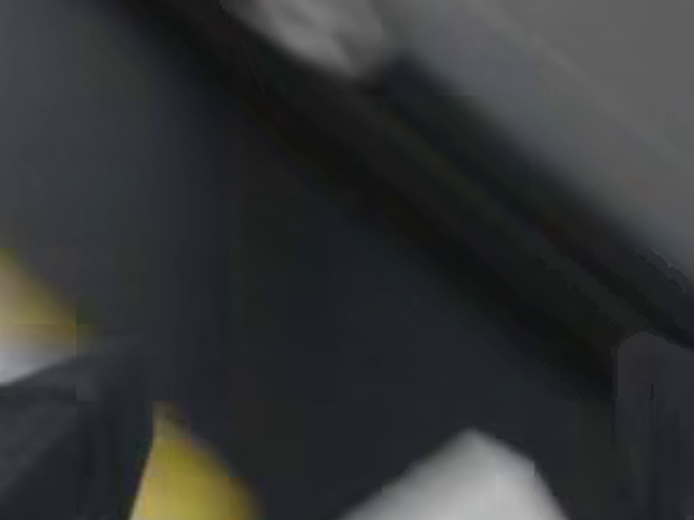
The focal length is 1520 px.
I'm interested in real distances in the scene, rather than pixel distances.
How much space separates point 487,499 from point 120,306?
0.111 meters

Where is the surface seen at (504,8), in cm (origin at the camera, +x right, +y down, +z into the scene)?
(4.3, -6.9, 42.3)

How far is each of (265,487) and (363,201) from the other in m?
0.100

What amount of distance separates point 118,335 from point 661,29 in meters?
0.161

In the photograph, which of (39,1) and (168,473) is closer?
(168,473)

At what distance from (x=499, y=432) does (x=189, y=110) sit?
0.136m

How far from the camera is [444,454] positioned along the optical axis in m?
0.398

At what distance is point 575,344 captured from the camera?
0.424 meters

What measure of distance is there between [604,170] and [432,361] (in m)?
0.075

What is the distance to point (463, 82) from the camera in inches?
17.87

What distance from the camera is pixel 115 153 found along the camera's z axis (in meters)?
0.444

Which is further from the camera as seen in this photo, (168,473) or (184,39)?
(184,39)

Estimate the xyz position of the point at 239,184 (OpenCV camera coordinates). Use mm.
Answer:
(-31, -22, 444)

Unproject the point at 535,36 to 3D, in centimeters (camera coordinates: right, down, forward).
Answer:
(5.2, -6.1, 42.1)

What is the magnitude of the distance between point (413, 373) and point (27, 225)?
0.114 metres

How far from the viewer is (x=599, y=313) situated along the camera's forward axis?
42.4 centimetres

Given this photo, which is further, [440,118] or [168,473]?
[440,118]

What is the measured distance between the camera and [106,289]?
0.414 metres

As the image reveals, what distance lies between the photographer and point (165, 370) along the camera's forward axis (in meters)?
0.401

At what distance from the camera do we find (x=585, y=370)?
1.376ft

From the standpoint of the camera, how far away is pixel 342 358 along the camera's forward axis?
1.352 feet
